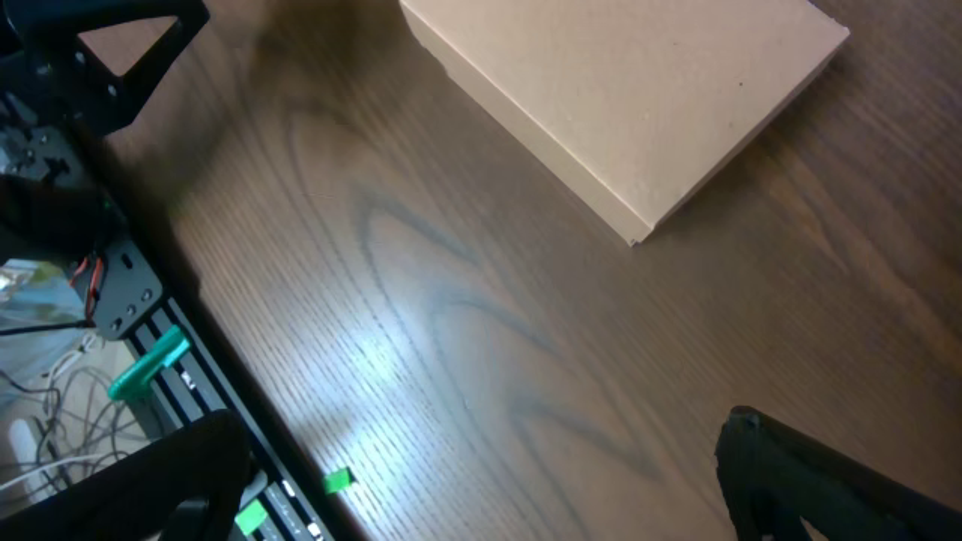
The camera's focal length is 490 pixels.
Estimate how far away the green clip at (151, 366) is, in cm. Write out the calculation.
Real size ≈ 7.4 cm
Endpoints: (115, 400), (185, 336)
Apparent size = √((185 − 115)² + (400 − 336)²) = 95 px
Depth = focal length × real size ÷ apparent size = 490 × 7.4 ÷ 95 = 38.2 cm
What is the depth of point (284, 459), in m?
0.365
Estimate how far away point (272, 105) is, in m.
0.411
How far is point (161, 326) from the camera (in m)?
0.391
